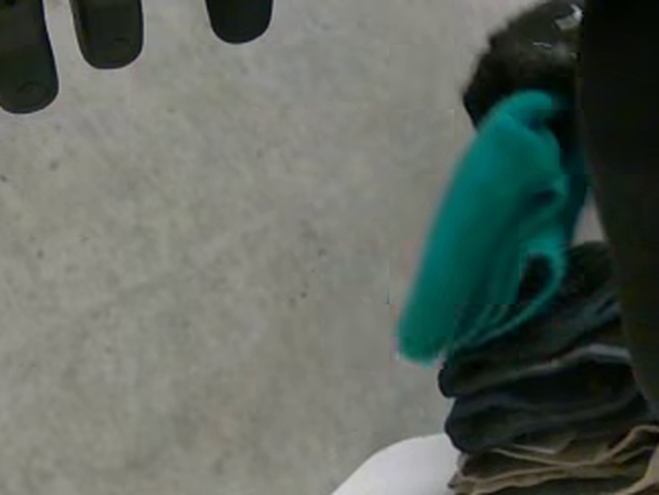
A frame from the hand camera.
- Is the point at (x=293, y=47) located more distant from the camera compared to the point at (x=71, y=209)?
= yes
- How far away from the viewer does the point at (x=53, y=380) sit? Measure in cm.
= 67.6
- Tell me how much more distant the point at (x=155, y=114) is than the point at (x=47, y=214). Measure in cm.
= 14.4
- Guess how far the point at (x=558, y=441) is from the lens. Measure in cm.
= 58.0
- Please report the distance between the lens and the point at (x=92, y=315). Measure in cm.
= 72.8
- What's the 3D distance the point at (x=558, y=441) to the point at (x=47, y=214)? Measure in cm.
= 48.5
